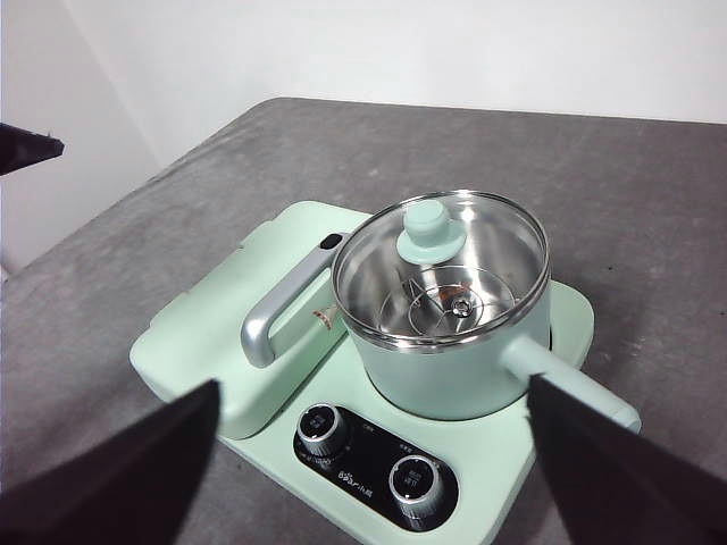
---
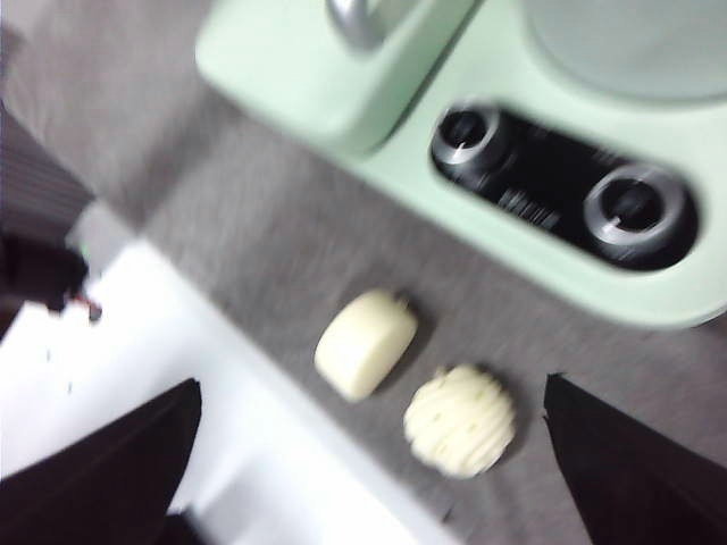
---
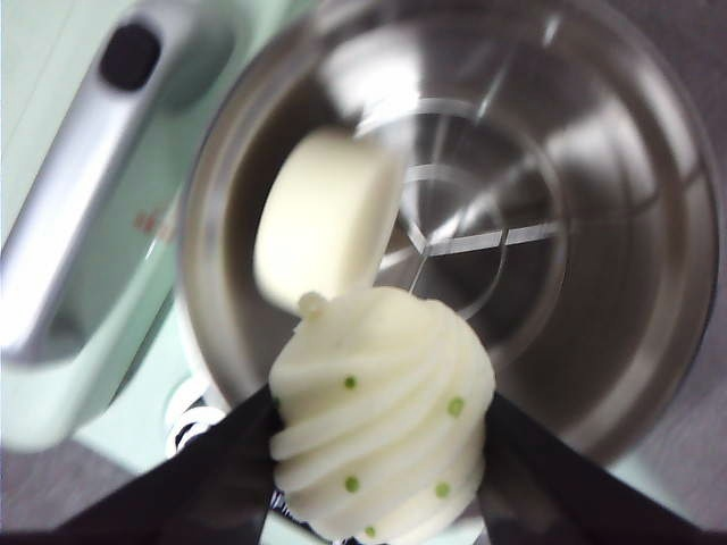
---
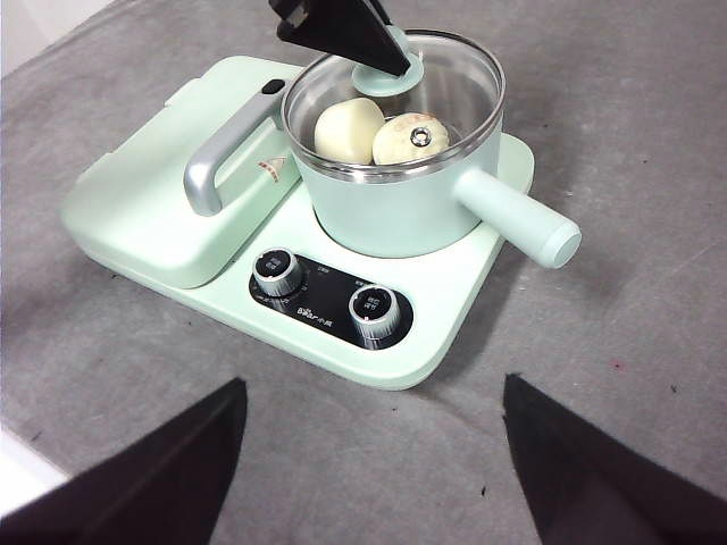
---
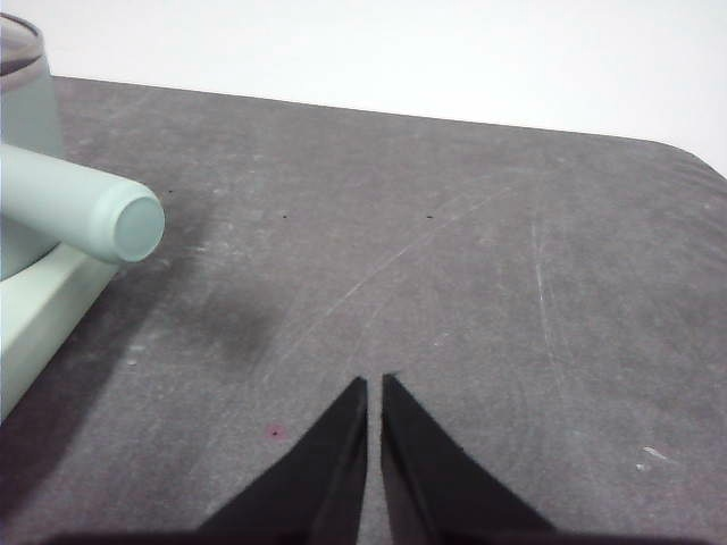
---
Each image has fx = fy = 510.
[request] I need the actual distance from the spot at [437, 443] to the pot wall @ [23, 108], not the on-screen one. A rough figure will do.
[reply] From the spot at [437, 443] to the pot wall @ [23, 108] it is 231 mm.
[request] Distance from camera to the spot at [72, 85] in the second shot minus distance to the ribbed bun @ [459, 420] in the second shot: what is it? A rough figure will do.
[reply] Behind the ribbed bun @ [459, 420] in the second shot, at a greater camera distance, sits the spot at [72, 85] in the second shot, by 319 mm.
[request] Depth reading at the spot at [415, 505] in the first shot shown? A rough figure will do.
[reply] The spot at [415, 505] in the first shot shown appears at a camera distance of 315 mm.
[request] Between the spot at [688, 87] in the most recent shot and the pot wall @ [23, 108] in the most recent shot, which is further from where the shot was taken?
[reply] Checking the pot wall @ [23, 108] in the most recent shot against the spot at [688, 87] in the most recent shot, the farther from the camera turns out to be the spot at [688, 87] in the most recent shot.
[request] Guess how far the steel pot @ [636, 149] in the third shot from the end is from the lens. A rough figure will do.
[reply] The distance from the camera to the steel pot @ [636, 149] in the third shot from the end is 164 mm.
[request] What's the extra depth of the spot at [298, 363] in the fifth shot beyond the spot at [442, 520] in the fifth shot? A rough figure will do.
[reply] From the viewpoint, the spot at [298, 363] in the fifth shot is farther than the spot at [442, 520] in the fifth shot by approximately 217 mm.
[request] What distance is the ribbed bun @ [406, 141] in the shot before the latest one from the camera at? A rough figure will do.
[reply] Along the camera's viewing axis, the ribbed bun @ [406, 141] in the shot before the latest one is 345 mm out.
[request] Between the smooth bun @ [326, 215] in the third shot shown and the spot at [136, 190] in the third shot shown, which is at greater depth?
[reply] Of the smooth bun @ [326, 215] in the third shot shown and the spot at [136, 190] in the third shot shown, the one with the larger depth is the spot at [136, 190] in the third shot shown.
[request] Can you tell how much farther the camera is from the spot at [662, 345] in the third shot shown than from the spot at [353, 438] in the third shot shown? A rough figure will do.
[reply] Measured from the camera, the spot at [662, 345] in the third shot shown sits behind the spot at [353, 438] in the third shot shown by 65 mm.
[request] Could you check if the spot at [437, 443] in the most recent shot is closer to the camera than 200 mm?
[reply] yes
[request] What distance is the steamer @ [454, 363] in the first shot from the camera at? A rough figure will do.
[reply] The z-distance from the camera to the steamer @ [454, 363] in the first shot is 324 mm.
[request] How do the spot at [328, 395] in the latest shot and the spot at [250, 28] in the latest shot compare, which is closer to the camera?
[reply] Depth-wise, of the spot at [328, 395] in the latest shot and the spot at [250, 28] in the latest shot, the nearer is the spot at [328, 395] in the latest shot.
